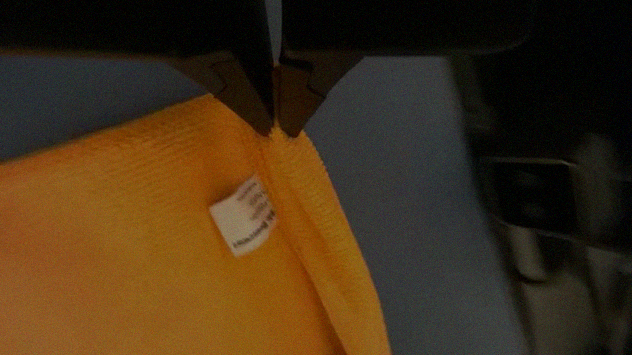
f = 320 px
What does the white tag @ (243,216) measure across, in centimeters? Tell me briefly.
The white tag @ (243,216): about 2.2 cm.
